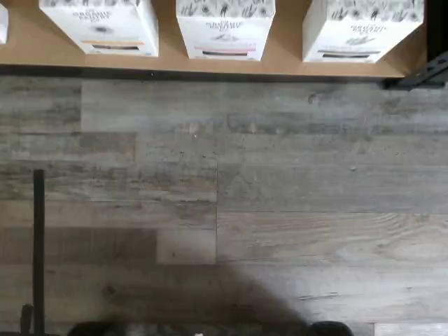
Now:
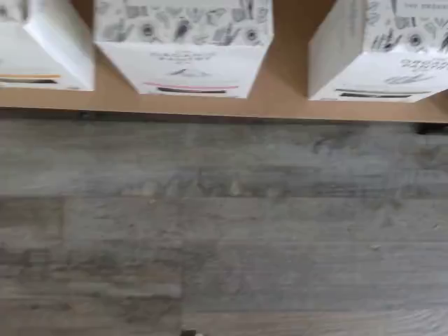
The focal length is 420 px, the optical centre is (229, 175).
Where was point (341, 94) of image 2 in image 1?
[322, 55]
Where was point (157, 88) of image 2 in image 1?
[202, 52]
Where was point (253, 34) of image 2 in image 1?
[264, 11]
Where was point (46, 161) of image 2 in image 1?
[123, 108]
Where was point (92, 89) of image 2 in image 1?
[157, 55]
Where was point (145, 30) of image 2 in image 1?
[204, 9]
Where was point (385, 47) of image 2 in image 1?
[339, 18]
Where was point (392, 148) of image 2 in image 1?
[365, 98]
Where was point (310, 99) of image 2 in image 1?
[304, 60]
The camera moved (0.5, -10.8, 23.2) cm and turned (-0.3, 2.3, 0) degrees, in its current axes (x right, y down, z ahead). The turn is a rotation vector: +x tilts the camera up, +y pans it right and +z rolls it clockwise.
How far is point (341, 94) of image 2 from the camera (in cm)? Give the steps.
In image 1: (322, 55)
Lens distortion: small
Corrected for the turn = (322, 55) rotated by (0.3, -2.3, 0) degrees = (305, 54)
Parallax in y = 54 − 94 = -40 px
Pixels from centre = 54 − 175 = -121 px
Depth = (focal length × move down − pixels from centre × move ahead) / parallax = (420 × (-10.8) − (-121) × 23.2) / (-40) = (-4536 − (-2807.2)) / (-40) = -1728.8 / (-40) = 43.2 cm
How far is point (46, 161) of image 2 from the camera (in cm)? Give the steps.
In image 1: (123, 108)
Lens distortion: small
Corrected for the turn = (123, 108) rotated by (0.3, -2.3, 0) degrees = (105, 105)
Parallax in x = 105 − 46 = 59 px
Pixels from centre = 105 − 229 = -124 px
Depth = (focal length × move right − pixels from centre × move ahead) / parallax = (420 × 0.5 − (-124) × 23.2) / 59 = (210 − (-2876.8)) / 59 = 3086.8 / 59 = 52.3 cm
